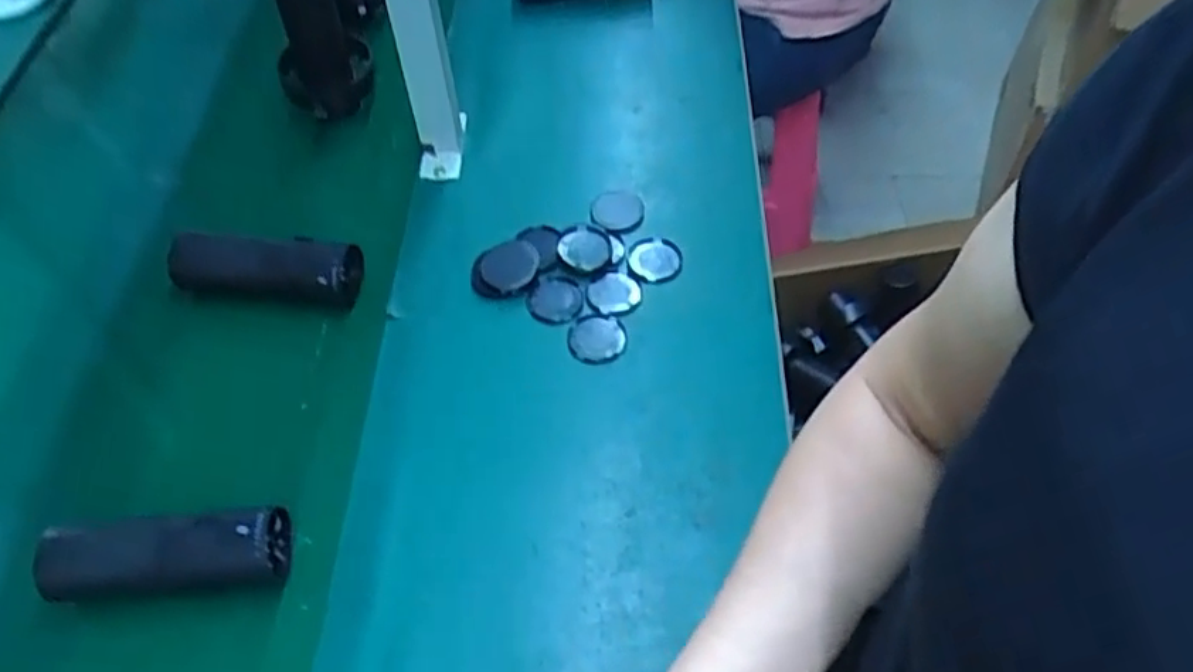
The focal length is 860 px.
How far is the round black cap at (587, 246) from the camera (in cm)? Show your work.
Edge pixels: (556, 249), (612, 249)
Physical size ≈ 5.1 cm
Size in pixels = 612 − 556 = 56 px
Depth = focal length × physical size ÷ size in pixels = 860 × 5.1 ÷ 56 = 78.3 cm
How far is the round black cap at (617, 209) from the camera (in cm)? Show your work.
Edge pixels: (589, 211), (644, 211)
Physical size ≈ 5.3 cm
Size in pixels = 644 − 589 = 55 px
Depth = focal length × physical size ÷ size in pixels = 860 × 5.3 ÷ 55 = 82.9 cm
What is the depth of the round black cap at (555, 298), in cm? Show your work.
Edge pixels: (526, 300), (585, 300)
Physical size ≈ 5.3 cm
Size in pixels = 585 − 526 = 59 px
Depth = focal length × physical size ÷ size in pixels = 860 × 5.3 ÷ 59 = 77.3 cm
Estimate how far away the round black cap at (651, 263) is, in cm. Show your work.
Edge pixels: (626, 260), (682, 260)
Physical size ≈ 5.2 cm
Size in pixels = 682 − 626 = 56 px
Depth = focal length × physical size ÷ size in pixels = 860 × 5.2 ÷ 56 = 79.9 cm
